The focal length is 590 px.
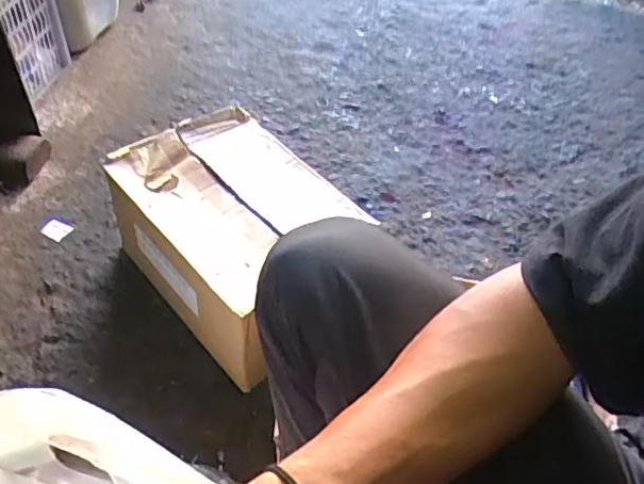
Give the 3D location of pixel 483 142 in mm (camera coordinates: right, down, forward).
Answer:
(334, -206, 1226)

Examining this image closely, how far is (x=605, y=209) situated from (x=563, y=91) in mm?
1070

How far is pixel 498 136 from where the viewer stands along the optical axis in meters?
1.237

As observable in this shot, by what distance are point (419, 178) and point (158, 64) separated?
570mm

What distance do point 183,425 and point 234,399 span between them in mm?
76

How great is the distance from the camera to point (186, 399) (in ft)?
2.686

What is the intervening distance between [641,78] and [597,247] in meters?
1.176

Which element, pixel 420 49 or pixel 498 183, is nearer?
pixel 498 183

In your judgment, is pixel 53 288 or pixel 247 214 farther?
pixel 53 288

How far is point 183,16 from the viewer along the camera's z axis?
4.226 ft

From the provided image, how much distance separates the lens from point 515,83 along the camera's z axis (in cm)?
132.4

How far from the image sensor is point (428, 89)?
1317mm

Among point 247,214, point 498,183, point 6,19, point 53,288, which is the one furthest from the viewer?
point 498,183

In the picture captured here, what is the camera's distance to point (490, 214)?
108.4 cm

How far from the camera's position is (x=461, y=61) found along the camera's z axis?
1.350 meters

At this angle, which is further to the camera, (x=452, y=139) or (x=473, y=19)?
(x=473, y=19)

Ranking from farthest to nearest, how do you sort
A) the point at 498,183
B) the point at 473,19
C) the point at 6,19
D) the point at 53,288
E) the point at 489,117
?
the point at 473,19
the point at 489,117
the point at 498,183
the point at 6,19
the point at 53,288

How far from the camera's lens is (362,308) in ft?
1.254

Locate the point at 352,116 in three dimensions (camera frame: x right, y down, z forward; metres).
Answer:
(0.064, -0.258, 1.222)

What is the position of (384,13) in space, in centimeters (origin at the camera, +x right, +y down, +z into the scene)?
(14.4, -52.5, 136.4)

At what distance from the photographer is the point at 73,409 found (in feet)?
1.486

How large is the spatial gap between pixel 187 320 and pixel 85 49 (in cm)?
64.1

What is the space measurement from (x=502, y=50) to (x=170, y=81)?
29.91 inches
